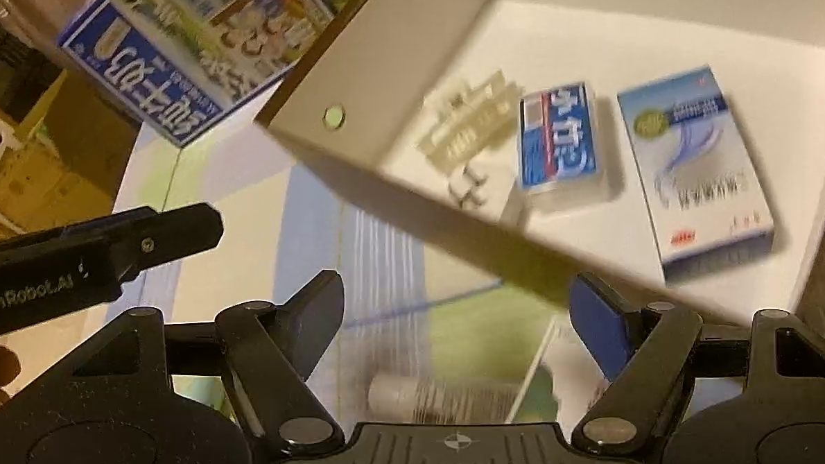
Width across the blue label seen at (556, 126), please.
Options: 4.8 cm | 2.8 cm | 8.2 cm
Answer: 4.8 cm
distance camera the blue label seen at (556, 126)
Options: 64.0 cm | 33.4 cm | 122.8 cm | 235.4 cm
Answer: 33.4 cm
